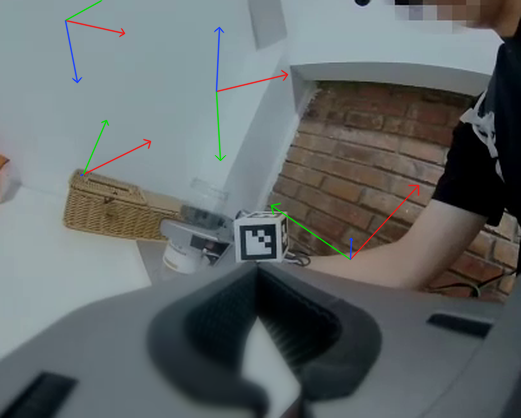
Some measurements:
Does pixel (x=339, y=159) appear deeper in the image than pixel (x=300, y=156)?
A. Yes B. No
B. No

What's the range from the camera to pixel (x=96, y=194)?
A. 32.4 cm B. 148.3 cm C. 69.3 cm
A. 32.4 cm

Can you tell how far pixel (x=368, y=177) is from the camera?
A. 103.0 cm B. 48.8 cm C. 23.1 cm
B. 48.8 cm

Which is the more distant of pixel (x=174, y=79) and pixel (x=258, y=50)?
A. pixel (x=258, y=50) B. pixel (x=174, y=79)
A. pixel (x=258, y=50)

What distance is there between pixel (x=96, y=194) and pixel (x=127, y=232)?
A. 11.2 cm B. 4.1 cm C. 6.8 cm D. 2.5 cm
A. 11.2 cm

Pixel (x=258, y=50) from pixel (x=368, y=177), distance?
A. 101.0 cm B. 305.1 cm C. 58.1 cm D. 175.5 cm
C. 58.1 cm

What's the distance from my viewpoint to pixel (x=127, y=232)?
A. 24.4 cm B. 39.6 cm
B. 39.6 cm

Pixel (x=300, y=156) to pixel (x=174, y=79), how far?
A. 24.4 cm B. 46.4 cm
B. 46.4 cm

